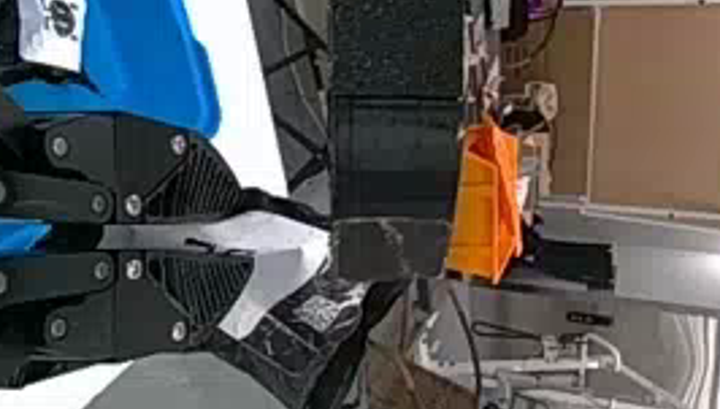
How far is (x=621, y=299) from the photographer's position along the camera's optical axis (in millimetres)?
4694

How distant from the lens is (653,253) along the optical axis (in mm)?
4719

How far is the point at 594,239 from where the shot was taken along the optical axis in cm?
505.2

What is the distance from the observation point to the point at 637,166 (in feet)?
10.72

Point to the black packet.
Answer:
(304,329)

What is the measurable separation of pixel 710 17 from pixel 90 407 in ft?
10.22

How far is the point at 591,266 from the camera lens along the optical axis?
16.060 feet

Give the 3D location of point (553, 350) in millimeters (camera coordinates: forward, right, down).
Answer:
(3429, 1178, 891)

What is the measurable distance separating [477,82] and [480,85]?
20mm

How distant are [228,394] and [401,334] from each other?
624 mm

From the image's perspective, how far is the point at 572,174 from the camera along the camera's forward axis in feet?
11.27

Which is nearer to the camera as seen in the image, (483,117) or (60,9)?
(60,9)

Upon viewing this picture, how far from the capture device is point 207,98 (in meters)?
0.53

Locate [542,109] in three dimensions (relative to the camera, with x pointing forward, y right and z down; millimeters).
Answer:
(2861, 910, -472)

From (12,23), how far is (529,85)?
2.88m

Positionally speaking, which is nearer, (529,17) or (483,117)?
(483,117)

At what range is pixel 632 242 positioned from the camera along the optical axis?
4.85 m

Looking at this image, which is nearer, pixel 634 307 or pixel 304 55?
pixel 304 55
